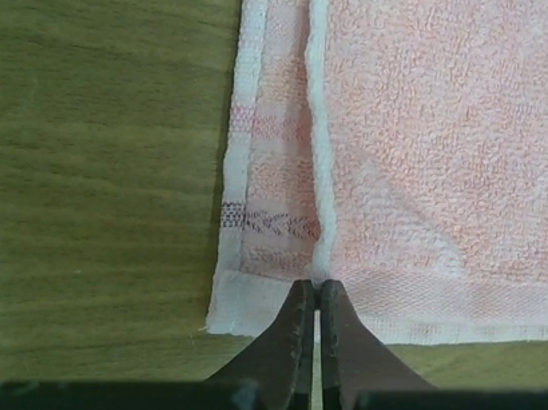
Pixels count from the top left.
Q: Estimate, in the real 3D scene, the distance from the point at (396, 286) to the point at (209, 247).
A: 63 mm.
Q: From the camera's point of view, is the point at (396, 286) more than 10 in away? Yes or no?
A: No.
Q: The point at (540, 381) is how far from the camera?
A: 196 mm.
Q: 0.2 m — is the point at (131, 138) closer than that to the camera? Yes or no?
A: Yes.
